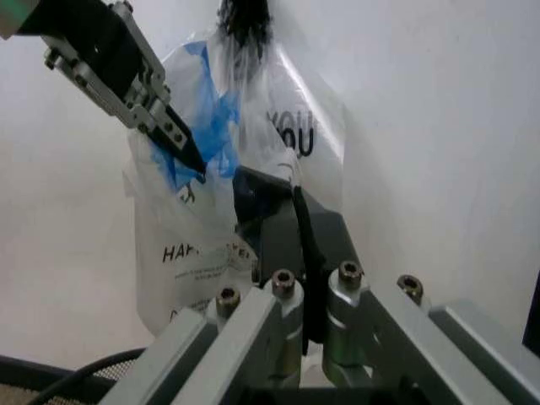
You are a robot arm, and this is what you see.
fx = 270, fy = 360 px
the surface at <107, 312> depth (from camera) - 53.6 cm
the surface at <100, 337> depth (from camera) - 54.7 cm
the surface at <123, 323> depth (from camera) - 53.5 cm
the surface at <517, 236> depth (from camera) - 43.4 cm
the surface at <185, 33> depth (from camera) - 43.9 cm
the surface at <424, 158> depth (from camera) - 43.0 cm
